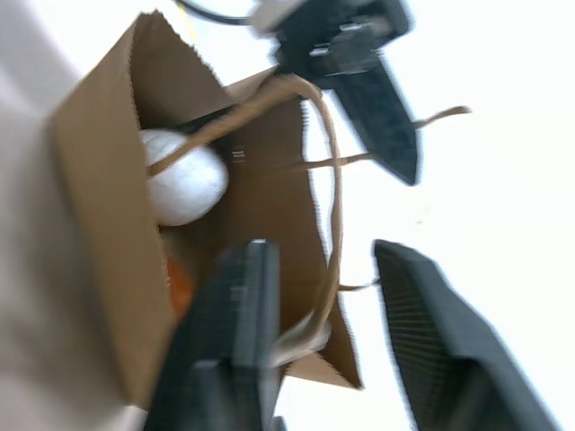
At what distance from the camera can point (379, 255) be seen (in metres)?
0.086

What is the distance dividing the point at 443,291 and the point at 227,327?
42mm

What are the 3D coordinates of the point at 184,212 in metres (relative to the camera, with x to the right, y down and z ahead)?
(-0.054, -0.002, 0.194)

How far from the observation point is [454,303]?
6.6cm

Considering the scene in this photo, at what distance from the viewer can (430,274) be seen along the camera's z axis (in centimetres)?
7.2

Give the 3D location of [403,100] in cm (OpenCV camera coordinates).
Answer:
(5.5, -5.2, 15.8)

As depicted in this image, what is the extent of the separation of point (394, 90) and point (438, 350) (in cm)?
12.2

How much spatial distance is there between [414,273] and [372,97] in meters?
0.106

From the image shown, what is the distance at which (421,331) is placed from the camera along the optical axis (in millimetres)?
68

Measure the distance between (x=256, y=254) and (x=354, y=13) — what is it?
0.120 metres

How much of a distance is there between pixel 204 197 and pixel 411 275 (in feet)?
0.486

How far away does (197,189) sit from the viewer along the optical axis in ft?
0.633

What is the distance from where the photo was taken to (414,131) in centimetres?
15.9

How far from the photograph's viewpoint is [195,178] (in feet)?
0.623

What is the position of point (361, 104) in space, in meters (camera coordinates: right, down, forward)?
(0.035, -0.050, 0.157)

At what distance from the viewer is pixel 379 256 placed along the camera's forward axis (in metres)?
0.086

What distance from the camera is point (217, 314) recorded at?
2.40 inches
